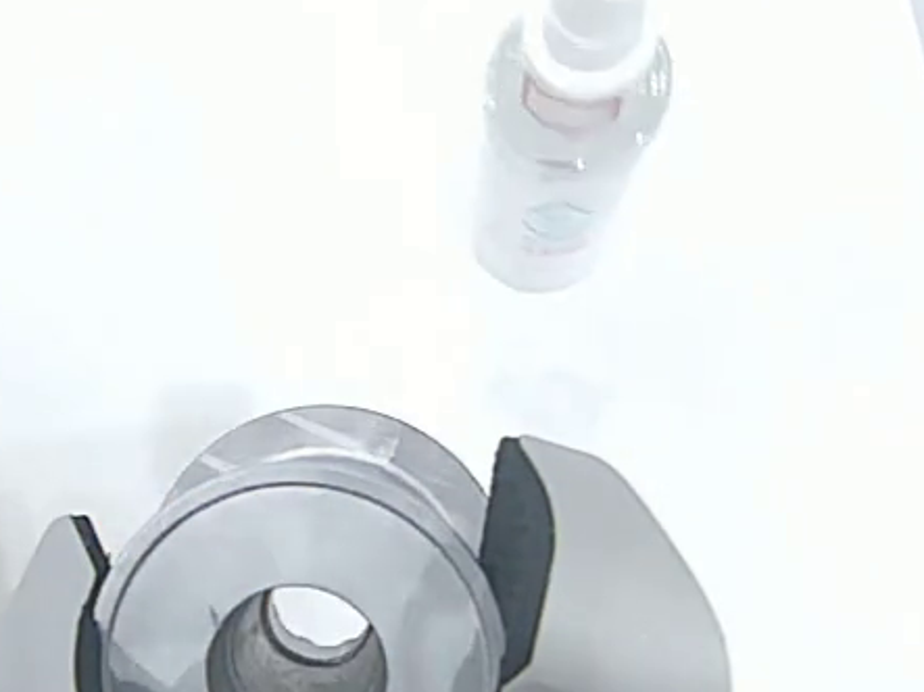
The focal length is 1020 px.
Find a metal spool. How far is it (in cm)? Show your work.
Location: (288, 682)
Edges: (103, 656), (500, 626)
Span in pixels = √((500 − 103)² + (656 − 626)²) = 398 px
Actual span ≈ 4.1 cm
Depth = focal length × actual span / span in pixels = 1020 × 4.1 / 398 = 10.5 cm
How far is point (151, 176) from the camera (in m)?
0.32
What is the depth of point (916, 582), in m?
0.28
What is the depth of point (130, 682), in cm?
10.6
